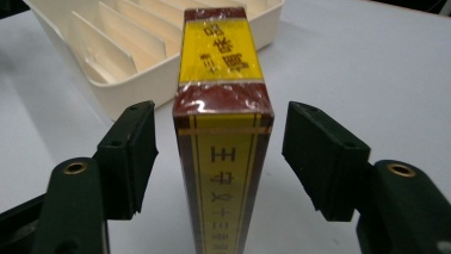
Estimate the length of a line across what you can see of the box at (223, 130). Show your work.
True span ≈ 2.2 cm
Endpoints: (175, 130), (271, 130)
Apparent span = 271 - 175 = 96 px
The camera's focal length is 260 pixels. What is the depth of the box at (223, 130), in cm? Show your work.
Distance from the camera = focal length * true span / apparent span = 260 * 2.2 / 96 = 6.0 cm
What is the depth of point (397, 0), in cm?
130.9
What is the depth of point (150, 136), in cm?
9.3
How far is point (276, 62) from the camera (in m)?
0.279
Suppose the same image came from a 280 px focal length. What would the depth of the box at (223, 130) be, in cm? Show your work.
Distance from the camera = focal length * true span / apparent span = 280 * 2.2 / 96 = 6.4 cm
